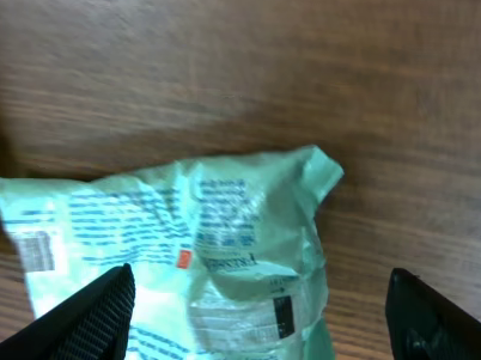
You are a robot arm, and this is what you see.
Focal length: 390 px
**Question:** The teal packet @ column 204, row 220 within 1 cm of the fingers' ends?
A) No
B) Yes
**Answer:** A)

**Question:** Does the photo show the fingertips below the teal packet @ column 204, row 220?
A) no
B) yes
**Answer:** B)

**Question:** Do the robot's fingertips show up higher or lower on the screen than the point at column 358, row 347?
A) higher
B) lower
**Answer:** A)

